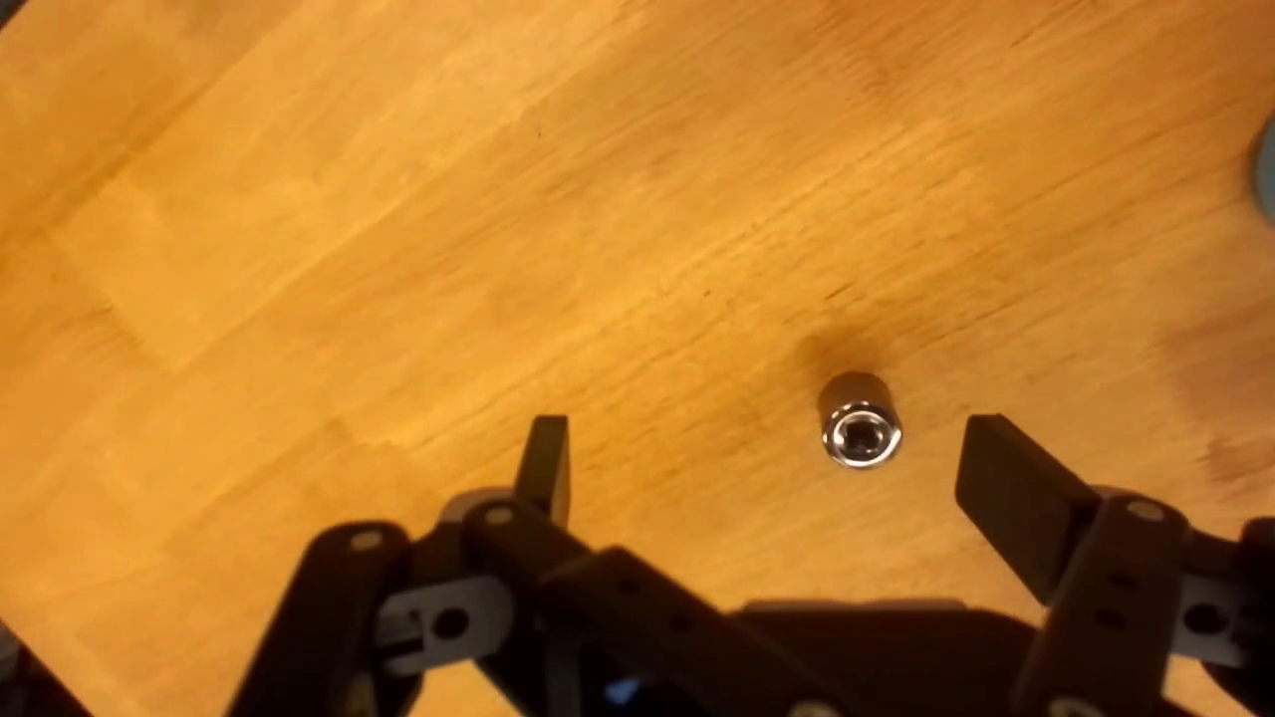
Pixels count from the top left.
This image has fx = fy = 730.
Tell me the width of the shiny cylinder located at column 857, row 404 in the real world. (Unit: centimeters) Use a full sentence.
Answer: The shiny cylinder located at column 857, row 404 is roughly 2.5 centimeters across.
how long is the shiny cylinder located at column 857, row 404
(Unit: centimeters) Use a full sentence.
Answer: The actual length of the shiny cylinder located at column 857, row 404 is close to 3.6 centimeters.
